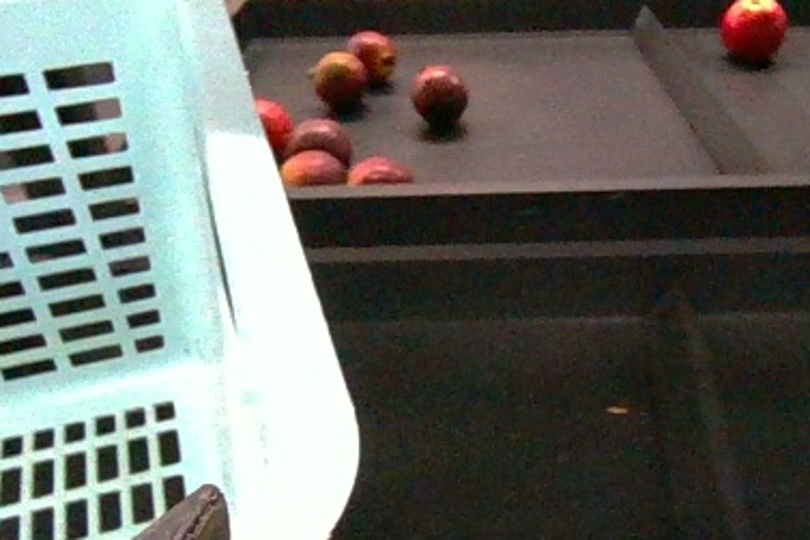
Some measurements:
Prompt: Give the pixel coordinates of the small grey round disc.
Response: not in frame

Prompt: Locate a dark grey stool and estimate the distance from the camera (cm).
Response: no dark grey stool in view

Prompt: Where does the basket at pixel column 82, row 345 sit, left or right, with respect to the gripper?
Response: left

